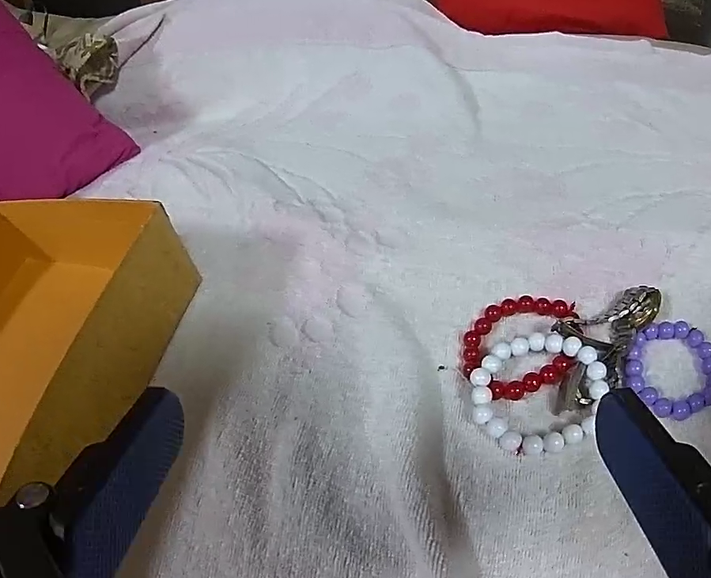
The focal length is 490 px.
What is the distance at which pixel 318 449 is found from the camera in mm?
213

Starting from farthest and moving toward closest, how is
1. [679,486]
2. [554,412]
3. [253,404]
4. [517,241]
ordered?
[517,241] → [253,404] → [554,412] → [679,486]

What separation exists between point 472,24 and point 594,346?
598mm

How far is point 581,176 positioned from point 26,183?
0.48 metres

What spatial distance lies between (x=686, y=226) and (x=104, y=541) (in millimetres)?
331

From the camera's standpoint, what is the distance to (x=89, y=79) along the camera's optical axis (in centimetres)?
47.8

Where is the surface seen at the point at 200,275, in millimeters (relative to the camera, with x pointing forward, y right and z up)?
(289, -96, 8)

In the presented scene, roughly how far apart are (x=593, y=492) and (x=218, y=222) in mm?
285

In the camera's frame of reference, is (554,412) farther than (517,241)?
No

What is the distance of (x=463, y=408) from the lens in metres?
0.22

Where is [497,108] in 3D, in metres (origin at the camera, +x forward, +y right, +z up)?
(0.398, 0.126, 0.159)

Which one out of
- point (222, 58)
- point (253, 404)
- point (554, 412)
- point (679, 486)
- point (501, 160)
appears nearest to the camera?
point (679, 486)

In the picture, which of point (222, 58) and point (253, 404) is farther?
point (222, 58)

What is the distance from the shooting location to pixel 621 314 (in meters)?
0.23

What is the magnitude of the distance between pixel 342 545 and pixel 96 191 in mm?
385

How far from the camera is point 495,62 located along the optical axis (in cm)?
47.0

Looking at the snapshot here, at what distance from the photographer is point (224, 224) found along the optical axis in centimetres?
33.0

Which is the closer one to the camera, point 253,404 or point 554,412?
point 554,412

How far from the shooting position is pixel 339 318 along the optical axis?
10.44 inches

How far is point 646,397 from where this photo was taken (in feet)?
0.64

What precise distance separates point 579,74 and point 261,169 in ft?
1.12

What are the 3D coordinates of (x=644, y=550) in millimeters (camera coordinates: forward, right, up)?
(154, 117, -112)

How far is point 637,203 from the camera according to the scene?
28.3 centimetres
